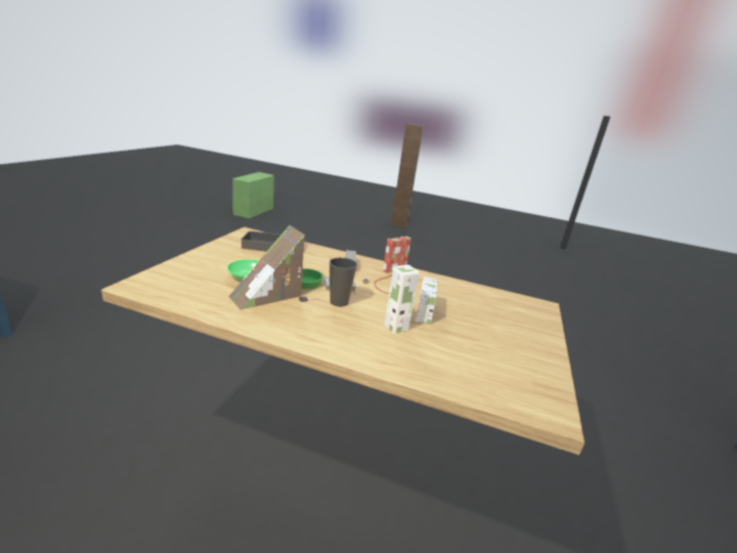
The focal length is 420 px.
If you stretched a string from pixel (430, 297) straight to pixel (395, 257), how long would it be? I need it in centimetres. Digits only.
28.2

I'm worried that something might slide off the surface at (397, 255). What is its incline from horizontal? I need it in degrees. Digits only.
90

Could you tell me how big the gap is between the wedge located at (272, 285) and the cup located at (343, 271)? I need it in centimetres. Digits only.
6.0

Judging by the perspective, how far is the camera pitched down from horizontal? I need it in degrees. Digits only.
24

